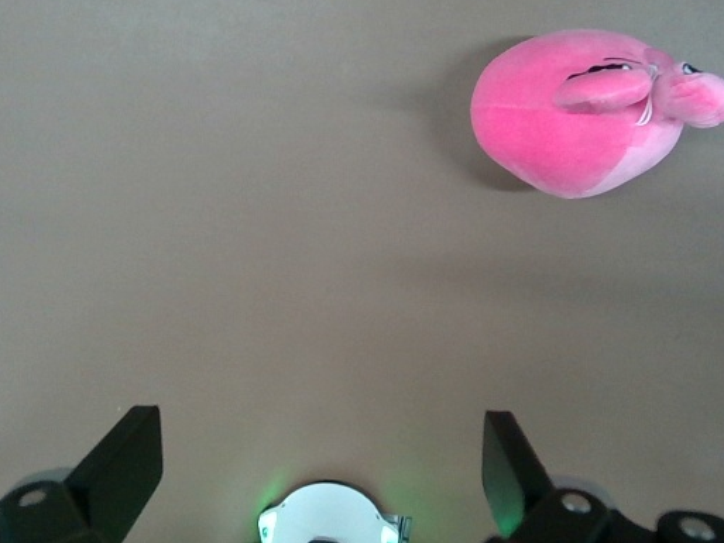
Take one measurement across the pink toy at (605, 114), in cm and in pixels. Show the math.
Physical size ≈ 14.5 cm
Edges: (552, 32), (643, 172)
Size in pixels = √((643 - 552)² + (172 - 32)²) = 167 px
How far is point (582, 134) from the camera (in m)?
0.438
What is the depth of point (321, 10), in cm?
54.6
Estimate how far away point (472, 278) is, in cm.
61.1
